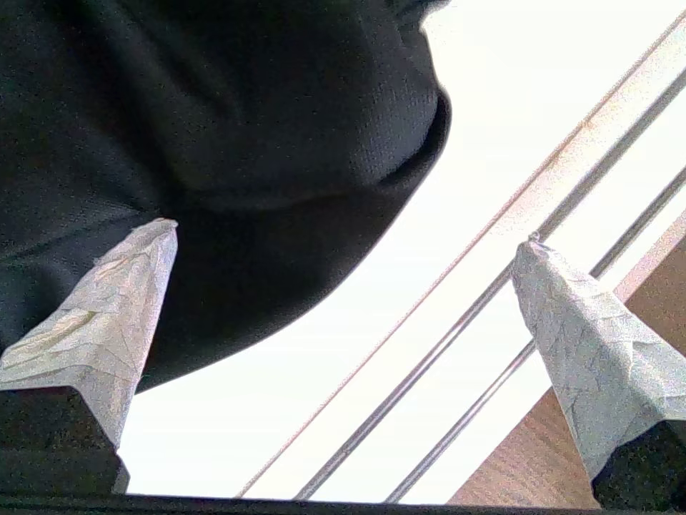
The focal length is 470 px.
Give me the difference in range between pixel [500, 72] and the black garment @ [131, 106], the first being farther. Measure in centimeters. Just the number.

12.9

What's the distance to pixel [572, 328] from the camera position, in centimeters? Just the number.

9.1

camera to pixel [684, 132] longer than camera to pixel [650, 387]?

yes

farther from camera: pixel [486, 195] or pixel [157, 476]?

pixel [486, 195]

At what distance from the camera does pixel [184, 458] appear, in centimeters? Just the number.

23.2

